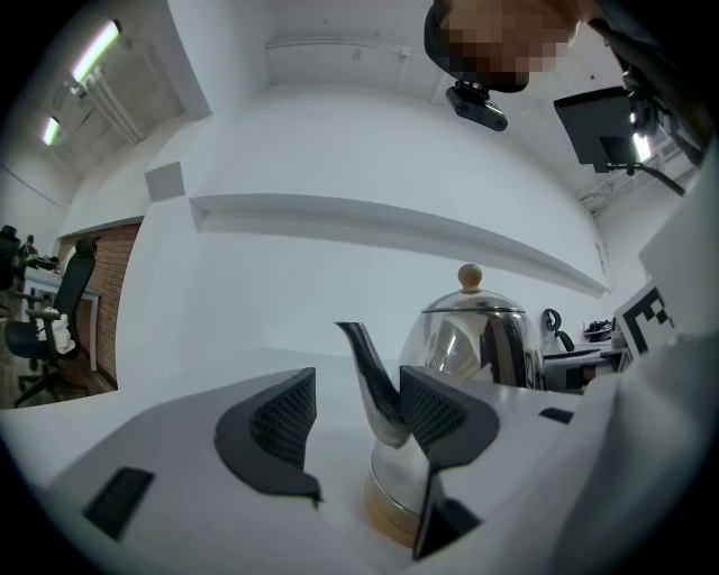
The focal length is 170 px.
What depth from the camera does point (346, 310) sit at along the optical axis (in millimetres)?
798

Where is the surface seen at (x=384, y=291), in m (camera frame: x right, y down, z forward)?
(0.122, 0.024, 0.834)

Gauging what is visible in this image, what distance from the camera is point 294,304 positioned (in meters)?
0.774

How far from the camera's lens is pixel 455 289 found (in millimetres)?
881

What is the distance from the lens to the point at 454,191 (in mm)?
836

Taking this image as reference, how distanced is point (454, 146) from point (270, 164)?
126.4 centimetres

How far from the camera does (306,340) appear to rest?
0.753 metres

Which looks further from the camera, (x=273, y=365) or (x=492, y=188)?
(x=492, y=188)

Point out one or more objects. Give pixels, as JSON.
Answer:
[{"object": "thin spout", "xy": [370, 377]}]

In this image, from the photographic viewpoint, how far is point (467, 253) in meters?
0.931

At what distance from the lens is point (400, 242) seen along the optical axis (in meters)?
0.889

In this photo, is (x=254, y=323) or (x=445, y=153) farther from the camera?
(x=445, y=153)

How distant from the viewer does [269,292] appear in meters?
0.769

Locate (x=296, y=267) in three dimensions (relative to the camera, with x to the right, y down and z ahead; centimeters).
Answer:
(-31.6, -9.3, 80.4)

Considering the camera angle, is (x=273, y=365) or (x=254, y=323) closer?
(x=273, y=365)

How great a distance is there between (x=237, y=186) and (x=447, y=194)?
112.9 cm

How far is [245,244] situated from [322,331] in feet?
2.036

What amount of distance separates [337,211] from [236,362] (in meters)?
0.827
